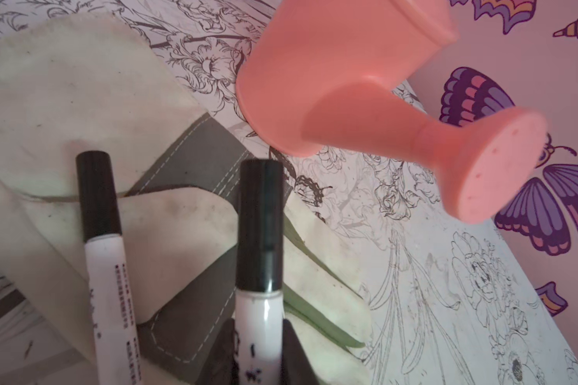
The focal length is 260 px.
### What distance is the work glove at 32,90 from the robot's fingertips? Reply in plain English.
Distance from the claw tips to the work glove at 32,90 is estimated at 14.7 centimeters.

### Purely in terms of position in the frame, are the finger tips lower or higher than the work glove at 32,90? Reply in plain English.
The finger tips are lower in the frame.

